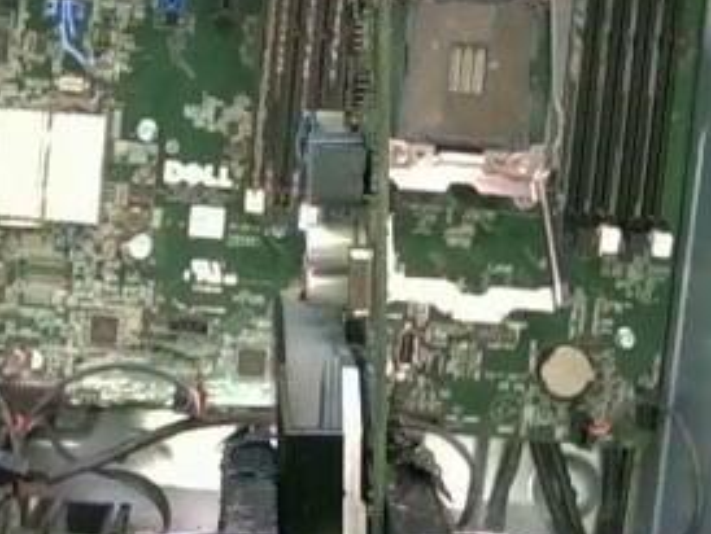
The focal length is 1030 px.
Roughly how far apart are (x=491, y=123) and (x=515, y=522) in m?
0.168

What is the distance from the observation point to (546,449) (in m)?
0.431

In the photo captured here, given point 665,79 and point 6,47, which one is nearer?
point 6,47

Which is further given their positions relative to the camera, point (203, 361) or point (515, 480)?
point (515, 480)

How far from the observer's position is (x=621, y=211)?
405 millimetres

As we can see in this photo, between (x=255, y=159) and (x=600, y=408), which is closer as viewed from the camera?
(x=255, y=159)

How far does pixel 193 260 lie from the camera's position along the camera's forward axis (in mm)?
393

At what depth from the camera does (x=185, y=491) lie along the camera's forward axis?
0.415 meters

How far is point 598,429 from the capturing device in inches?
15.91

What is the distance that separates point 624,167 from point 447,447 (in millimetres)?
132

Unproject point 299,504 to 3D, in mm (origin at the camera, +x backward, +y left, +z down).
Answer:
(-135, 7, 30)

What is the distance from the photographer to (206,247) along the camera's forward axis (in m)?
0.393

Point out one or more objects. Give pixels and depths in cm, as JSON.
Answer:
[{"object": "green motherboard", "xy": [99, 180], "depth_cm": 37.8}]

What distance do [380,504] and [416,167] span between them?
0.265 metres

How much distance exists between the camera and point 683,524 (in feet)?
1.297

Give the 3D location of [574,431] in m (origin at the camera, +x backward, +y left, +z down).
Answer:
(-0.417, -0.085, 0.064)

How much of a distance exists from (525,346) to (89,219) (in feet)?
0.579

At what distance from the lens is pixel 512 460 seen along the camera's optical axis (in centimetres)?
43.0
